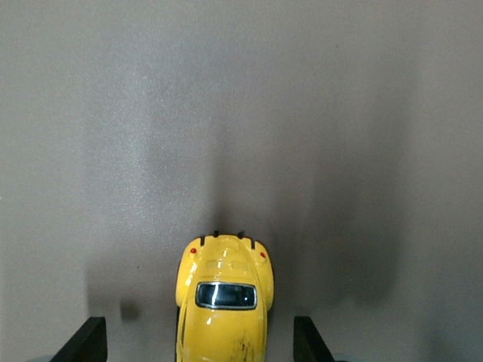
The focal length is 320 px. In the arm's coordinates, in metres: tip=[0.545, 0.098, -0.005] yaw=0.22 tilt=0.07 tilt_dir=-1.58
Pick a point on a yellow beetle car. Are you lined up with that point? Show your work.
Yellow beetle car: at (224, 284)
Where the gripper would land: (200, 323)
Gap right in the image ≈ 0.013 m
Gap up in the image ≈ 0.033 m
Image right, in the arm's axes = (cos(yaw), sin(yaw)) = (cos(0.22), sin(0.22)) = (0.976, 0.218)
Image up, in the arm's axes = (-sin(yaw), cos(yaw)) = (-0.218, 0.976)
Move = gap right * image right + gap up * image up = 0.013 * (0.976, 0.218) + 0.033 * (-0.218, 0.976) = (0.005, 0.035) m
Target = tip + move = (0.545, 0.098) + (0.005, 0.035) = (0.550, 0.133) m
Distance to move = sqrt(0.005^2 + 0.035^2) = 0.035 m
Lined up (within 0.02 m)? 0.035 >= 0.02, so no
